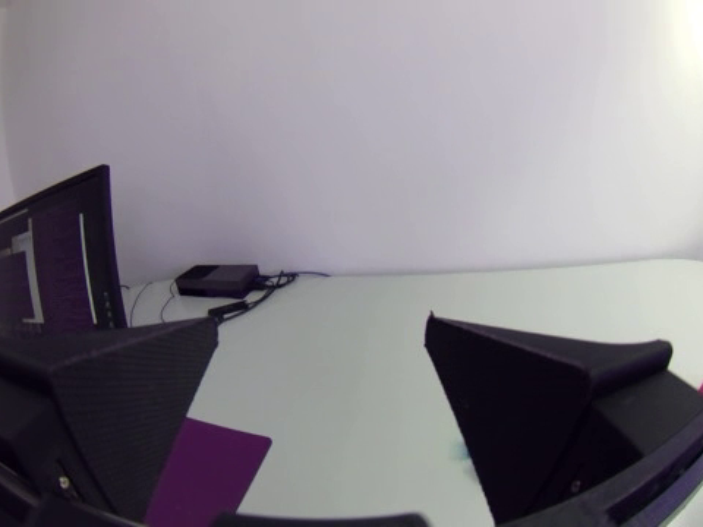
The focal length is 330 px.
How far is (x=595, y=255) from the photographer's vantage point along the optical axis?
74.1 cm

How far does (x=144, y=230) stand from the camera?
3.317 feet

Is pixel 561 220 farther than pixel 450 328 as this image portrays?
Yes

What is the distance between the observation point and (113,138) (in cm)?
88.8

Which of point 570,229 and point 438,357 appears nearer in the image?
point 438,357

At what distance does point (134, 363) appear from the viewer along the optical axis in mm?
59

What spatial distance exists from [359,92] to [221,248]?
2.011ft

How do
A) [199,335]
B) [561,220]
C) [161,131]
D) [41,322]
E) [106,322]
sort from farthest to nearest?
[161,131] → [561,220] → [41,322] → [106,322] → [199,335]

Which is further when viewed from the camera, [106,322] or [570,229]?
[570,229]

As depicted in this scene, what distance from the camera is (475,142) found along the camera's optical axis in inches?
27.90

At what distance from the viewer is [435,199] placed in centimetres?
78.9

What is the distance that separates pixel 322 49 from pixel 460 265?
64.8 cm

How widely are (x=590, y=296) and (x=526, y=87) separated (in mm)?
501

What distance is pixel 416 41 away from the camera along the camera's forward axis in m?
0.63

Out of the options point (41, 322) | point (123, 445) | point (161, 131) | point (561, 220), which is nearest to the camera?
point (123, 445)

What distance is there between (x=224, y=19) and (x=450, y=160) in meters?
0.71

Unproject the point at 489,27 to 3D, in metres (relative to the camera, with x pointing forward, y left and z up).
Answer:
(0.577, -0.338, 0.530)

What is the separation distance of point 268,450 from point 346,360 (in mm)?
226

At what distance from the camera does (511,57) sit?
0.60m

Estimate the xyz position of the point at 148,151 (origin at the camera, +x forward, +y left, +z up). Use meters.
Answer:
(0.886, 0.651, 0.356)

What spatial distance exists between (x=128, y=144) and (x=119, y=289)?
2.299 feet

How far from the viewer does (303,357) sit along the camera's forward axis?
601 millimetres

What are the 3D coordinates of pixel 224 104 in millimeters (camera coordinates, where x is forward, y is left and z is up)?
(783, 339, 430)
